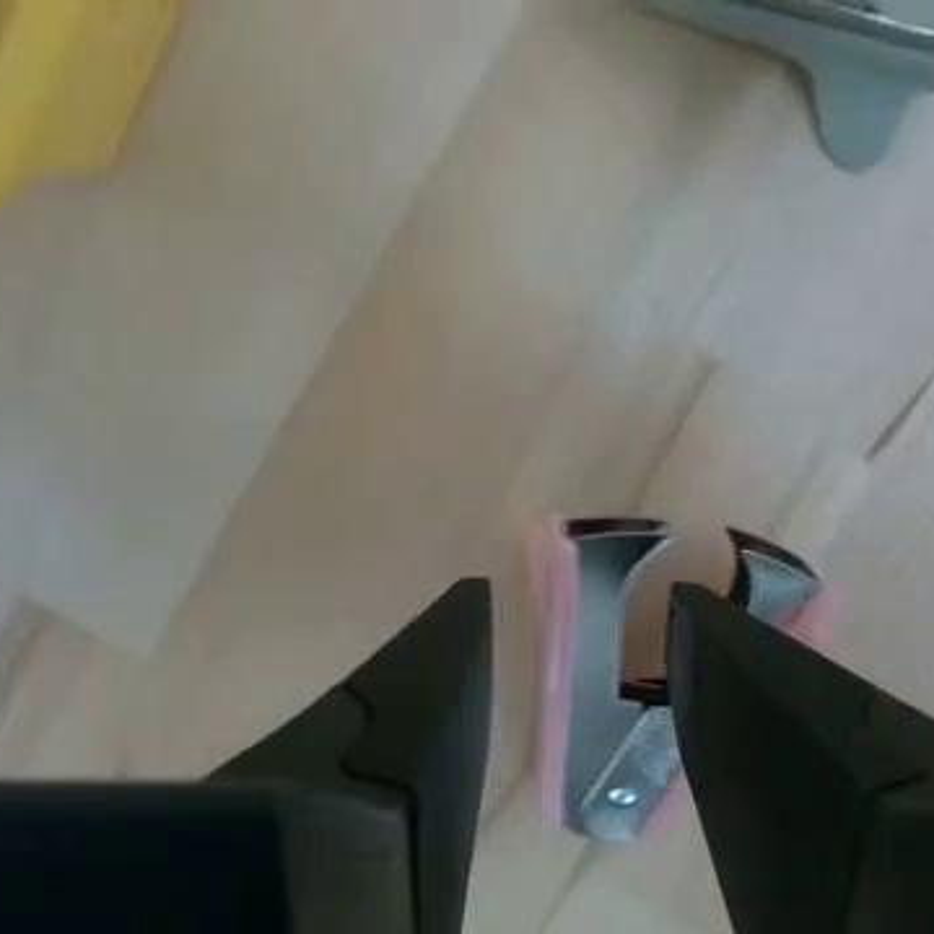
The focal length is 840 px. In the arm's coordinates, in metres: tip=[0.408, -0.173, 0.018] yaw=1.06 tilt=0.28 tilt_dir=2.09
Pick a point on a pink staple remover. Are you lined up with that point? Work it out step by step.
Pink staple remover: at (598, 686)
Where the gripper would land: (548, 575)
Gap right in the image ≈ 0.008 m
Gap up in the image ≈ -0.018 m
Image right, in the arm's axes = (cos(yaw), sin(yaw)) = (cos(1.06), sin(1.06)) = (0.489, 0.872)
Image up, in the arm's axes = (-sin(yaw), cos(yaw)) = (-0.872, 0.489)
Move = gap right * image right + gap up * image up = 0.008 * (0.489, 0.872) + (-0.018) * (-0.872, 0.489) = (0.020, -0.002) m
Target = tip + move = (0.408, -0.173) + (0.020, -0.002) = (0.428, -0.175) m
Distance to move = sqrt(0.020^2 + (-0.002)^2) = 0.02010 m
Lined up (within 0.02 m)? 0.02010 >= 0.02, so no
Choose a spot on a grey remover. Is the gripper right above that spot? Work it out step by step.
Grey remover: at (852, 50)
Where the gripper would land: (548, 575)
Gap right in the image ≈ 0.042 m
Gap up in the image ≈ 0.078 m
Image right, in the arm's axes = (cos(yaw), sin(yaw)) = (cos(1.06), sin(1.06)) = (0.489, 0.872)
Image up, in the arm's axes = (-sin(yaw), cos(yaw)) = (-0.872, 0.489)
Move = gap right * image right + gap up * image up = 0.042 * (0.489, 0.872) + 0.078 * (-0.872, 0.489) = (-0.047, 0.075) m
Target = tip + move = (0.408, -0.173) + (-0.047, 0.075) = (0.361, -0.098) m
Distance to move = sqrt((-0.047)^2 + 0.075^2) = 0.089 m
Lined up (within 0.02 m)? 0.089 >= 0.02, so no
